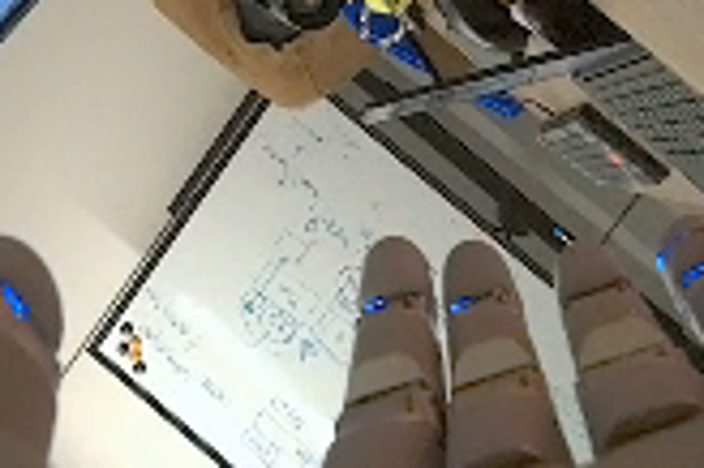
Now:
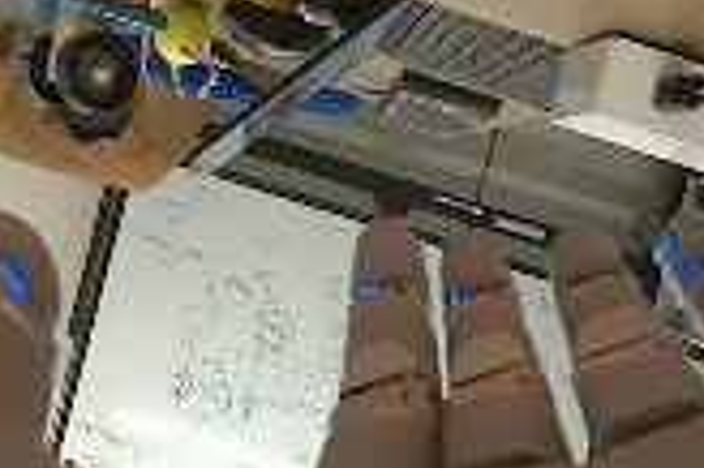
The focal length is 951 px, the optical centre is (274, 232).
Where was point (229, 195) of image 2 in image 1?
[364, 147]
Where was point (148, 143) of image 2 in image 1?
[306, 66]
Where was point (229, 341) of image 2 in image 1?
[311, 280]
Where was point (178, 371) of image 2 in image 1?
[254, 287]
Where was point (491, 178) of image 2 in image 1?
[618, 238]
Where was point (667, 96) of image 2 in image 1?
out of view
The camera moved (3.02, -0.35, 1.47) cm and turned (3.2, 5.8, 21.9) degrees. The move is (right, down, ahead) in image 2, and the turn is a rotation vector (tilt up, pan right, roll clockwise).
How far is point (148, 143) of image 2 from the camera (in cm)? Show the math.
Same point in image 1: (306, 66)
Lens distortion: small, but non-square pixels can throw off triangulation
Depth: about 200.4 cm
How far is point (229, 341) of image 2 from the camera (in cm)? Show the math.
Same point in image 1: (311, 280)
Lens distortion: small, but non-square pixels can throw off triangulation
Depth: about 209.2 cm
